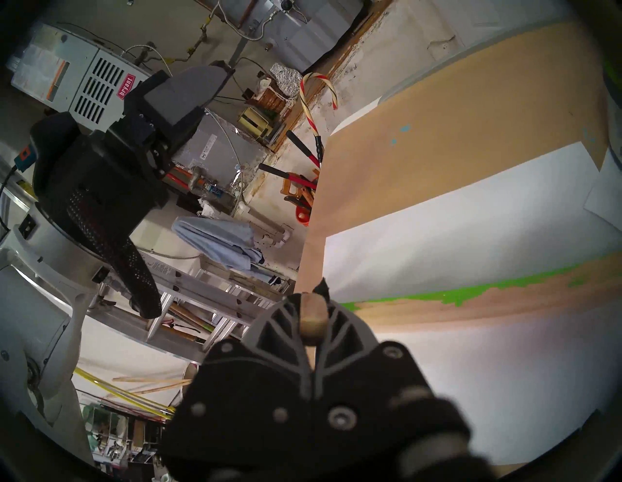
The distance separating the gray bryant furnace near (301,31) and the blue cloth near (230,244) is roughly 1155mm.
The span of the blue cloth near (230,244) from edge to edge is 184mm.
